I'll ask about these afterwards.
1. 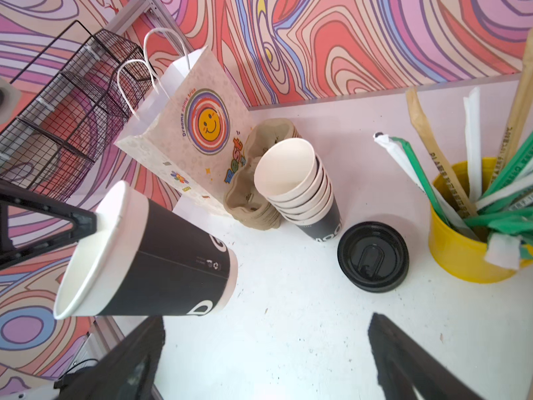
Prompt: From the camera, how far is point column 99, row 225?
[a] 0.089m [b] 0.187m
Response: [b] 0.187m

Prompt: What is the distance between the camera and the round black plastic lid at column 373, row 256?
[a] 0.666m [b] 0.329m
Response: [b] 0.329m

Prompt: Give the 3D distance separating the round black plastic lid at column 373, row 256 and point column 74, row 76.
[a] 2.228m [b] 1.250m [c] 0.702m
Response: [c] 0.702m

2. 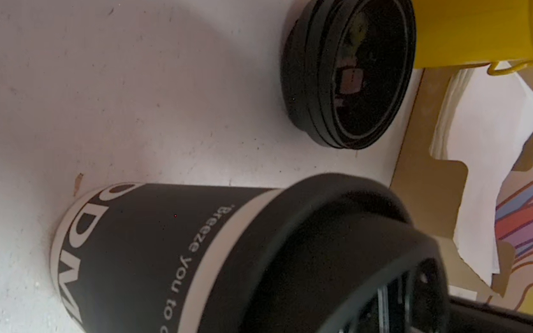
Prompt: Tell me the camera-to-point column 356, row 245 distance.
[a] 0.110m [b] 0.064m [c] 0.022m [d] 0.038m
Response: [a] 0.110m

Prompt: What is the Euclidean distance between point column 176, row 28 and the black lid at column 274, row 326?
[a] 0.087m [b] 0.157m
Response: [b] 0.157m

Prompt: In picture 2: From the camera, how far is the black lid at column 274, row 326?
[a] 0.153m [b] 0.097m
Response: [b] 0.097m

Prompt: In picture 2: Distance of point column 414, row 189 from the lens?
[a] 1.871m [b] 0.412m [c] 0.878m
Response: [b] 0.412m

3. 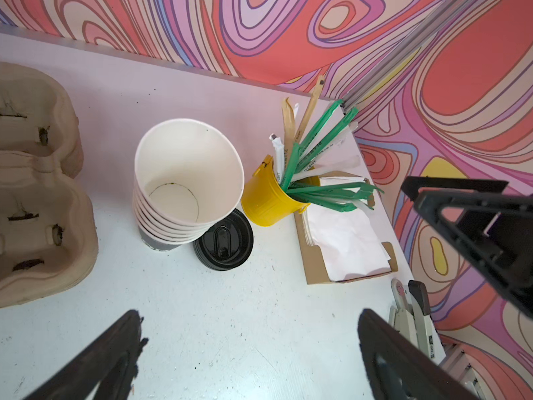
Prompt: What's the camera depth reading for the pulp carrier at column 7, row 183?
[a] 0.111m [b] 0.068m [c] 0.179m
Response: [c] 0.179m

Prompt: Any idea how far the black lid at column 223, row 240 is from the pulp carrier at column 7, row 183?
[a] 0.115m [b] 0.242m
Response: [b] 0.242m

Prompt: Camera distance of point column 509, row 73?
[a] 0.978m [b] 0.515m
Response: [b] 0.515m

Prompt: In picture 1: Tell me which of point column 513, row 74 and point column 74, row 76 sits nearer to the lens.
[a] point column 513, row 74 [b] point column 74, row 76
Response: [a] point column 513, row 74

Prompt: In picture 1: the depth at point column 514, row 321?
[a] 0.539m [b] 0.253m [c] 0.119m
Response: [b] 0.253m

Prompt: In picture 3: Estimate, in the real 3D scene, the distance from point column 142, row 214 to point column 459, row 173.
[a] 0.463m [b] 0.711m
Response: [b] 0.711m

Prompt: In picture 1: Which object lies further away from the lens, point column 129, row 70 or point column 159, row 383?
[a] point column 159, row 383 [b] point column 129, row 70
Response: [b] point column 129, row 70

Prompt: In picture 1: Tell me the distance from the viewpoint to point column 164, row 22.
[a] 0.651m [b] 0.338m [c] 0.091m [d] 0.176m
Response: [a] 0.651m

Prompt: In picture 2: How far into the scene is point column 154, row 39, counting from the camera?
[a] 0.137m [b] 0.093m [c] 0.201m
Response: [c] 0.201m

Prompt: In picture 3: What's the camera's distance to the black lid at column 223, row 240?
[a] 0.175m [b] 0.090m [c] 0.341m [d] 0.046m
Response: [c] 0.341m

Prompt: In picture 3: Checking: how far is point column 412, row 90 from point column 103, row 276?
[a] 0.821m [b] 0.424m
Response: [a] 0.821m

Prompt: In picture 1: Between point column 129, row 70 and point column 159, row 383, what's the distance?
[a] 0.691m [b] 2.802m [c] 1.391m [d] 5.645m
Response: [a] 0.691m

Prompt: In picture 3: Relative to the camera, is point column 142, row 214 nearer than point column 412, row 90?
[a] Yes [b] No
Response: [a] Yes

